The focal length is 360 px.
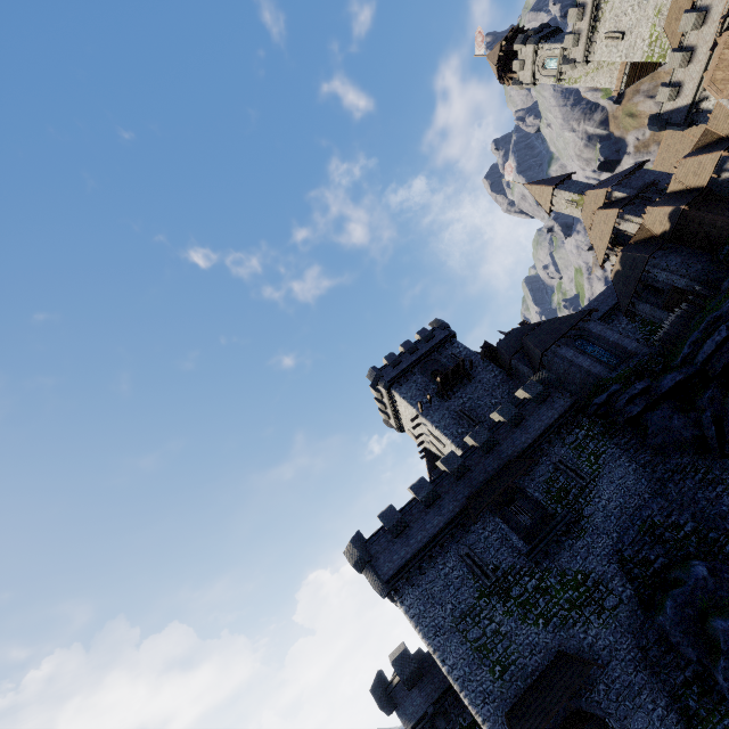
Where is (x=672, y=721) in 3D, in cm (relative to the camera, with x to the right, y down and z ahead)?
(1474, 1708, 1744)

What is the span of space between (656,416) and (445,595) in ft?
61.9

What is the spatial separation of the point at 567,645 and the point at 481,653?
4672 mm

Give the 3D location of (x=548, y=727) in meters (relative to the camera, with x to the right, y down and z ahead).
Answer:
(9.19, 18.13, 18.22)

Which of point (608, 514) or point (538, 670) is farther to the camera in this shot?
point (608, 514)

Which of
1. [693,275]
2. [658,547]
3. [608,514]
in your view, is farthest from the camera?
[693,275]

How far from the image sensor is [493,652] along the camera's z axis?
2045 cm

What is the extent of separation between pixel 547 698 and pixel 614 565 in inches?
320

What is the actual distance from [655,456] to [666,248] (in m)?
18.6

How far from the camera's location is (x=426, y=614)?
22.2m

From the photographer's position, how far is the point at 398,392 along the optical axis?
3975cm

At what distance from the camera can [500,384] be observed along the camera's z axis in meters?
37.4

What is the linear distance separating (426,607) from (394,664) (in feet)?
18.1

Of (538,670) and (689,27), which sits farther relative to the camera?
(689,27)

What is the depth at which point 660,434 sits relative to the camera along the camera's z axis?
24969 millimetres

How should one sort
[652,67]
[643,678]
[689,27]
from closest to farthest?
[643,678], [689,27], [652,67]

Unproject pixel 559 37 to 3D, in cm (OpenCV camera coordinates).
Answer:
(2884, -4835, 5381)

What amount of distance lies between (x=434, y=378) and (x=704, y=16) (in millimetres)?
42963

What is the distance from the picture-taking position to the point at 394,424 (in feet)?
154

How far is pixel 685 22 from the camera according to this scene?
35750 millimetres

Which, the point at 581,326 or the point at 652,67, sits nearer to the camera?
the point at 581,326

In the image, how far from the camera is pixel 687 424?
2428 centimetres

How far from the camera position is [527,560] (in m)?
22.8
